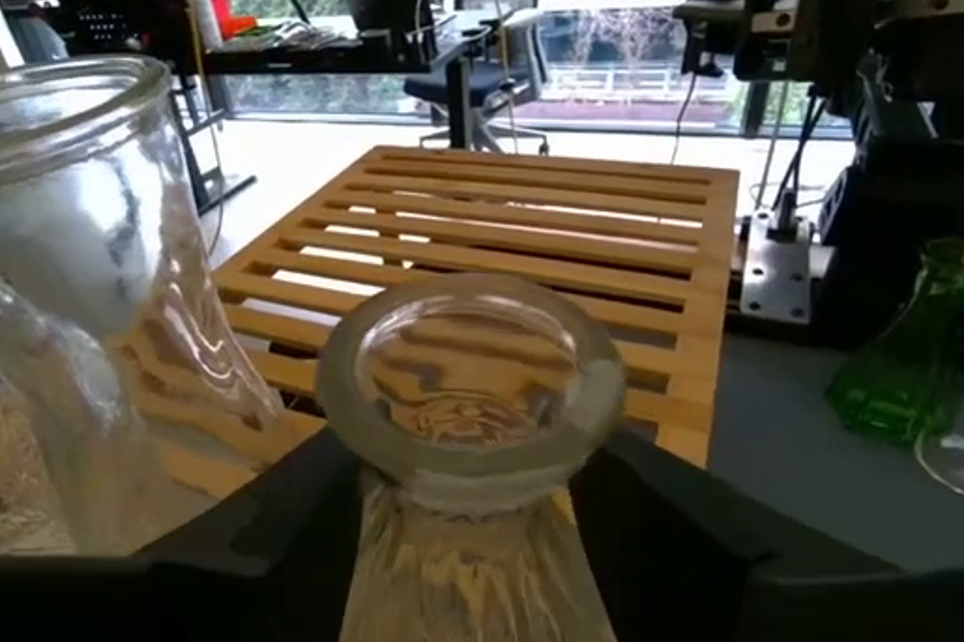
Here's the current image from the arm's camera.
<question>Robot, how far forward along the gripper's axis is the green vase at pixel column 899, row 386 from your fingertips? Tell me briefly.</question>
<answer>10.3 in in the pointing direction.</answer>
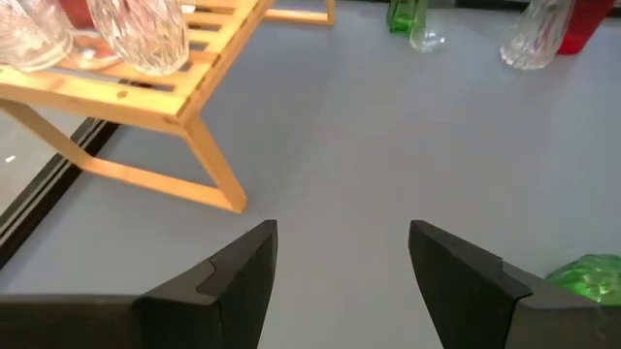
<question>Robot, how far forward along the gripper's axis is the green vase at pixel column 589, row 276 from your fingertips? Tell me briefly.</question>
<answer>4.5 in in the pointing direction.</answer>
